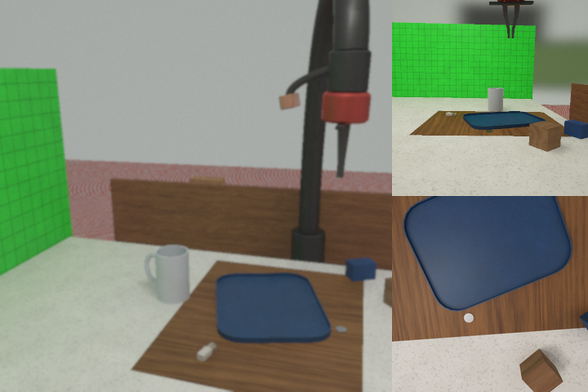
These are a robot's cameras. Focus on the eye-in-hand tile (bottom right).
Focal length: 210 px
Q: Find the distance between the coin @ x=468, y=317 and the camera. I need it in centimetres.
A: 38.4
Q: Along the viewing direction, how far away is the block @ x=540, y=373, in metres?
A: 0.345
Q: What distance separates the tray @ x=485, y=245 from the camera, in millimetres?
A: 359
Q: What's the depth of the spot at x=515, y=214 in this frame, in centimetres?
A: 34.7
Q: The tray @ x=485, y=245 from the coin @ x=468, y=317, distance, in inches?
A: 5.3
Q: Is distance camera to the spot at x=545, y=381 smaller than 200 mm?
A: no
